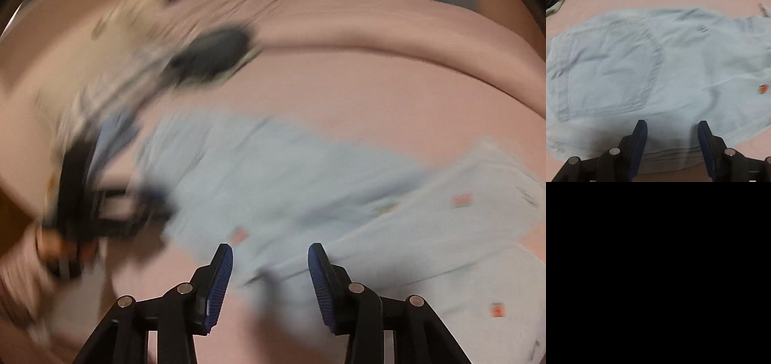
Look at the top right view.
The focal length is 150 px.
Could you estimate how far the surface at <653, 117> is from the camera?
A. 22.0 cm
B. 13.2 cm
B
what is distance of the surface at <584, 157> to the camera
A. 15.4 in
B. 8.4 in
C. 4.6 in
C
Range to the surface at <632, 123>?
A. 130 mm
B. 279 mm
A
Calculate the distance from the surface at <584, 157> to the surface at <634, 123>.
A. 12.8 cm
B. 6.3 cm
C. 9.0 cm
B
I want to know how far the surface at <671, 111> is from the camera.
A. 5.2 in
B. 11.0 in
A
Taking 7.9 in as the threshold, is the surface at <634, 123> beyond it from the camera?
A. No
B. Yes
A
